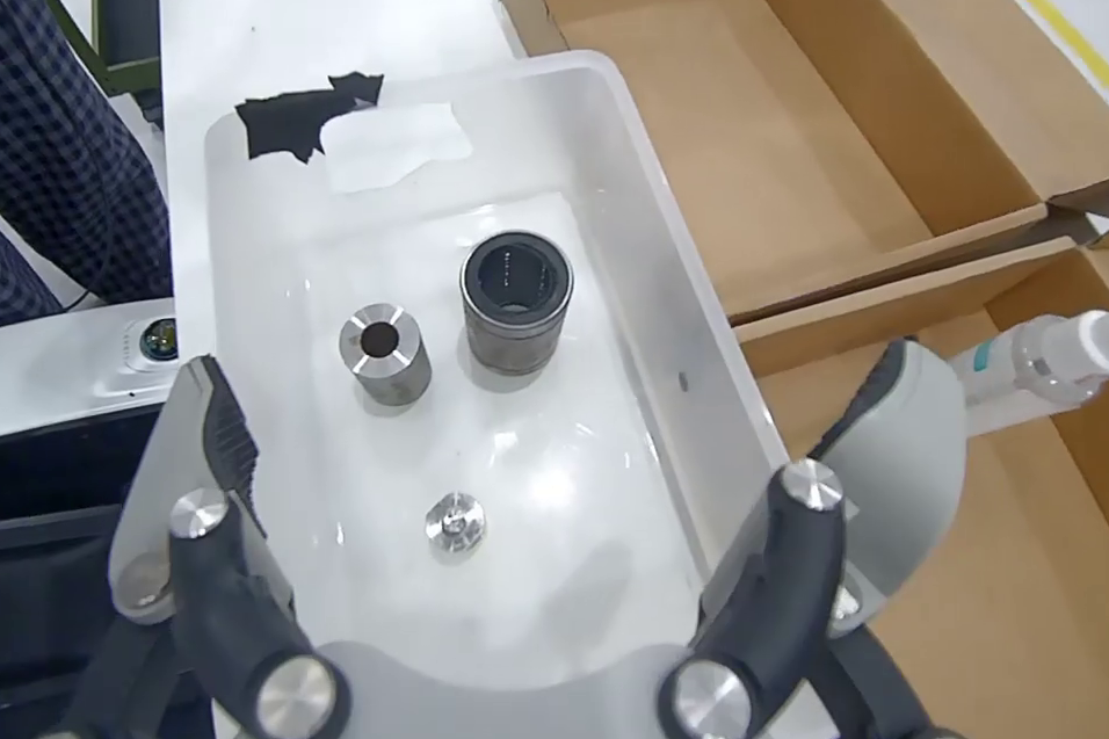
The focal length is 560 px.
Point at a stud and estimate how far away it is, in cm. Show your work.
Position in the image: (454, 523)
Endpoints: (439, 548), (473, 498)
Span in the image = √((473 − 439)² + (548 − 498)²) = 60 px
True span ≈ 2.7 cm
Distance = focal length × true span / span in the image = 560 × 2.7 / 60 = 25.2 cm
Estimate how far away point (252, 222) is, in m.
0.291
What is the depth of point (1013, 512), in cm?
28.1
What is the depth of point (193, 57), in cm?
39.7
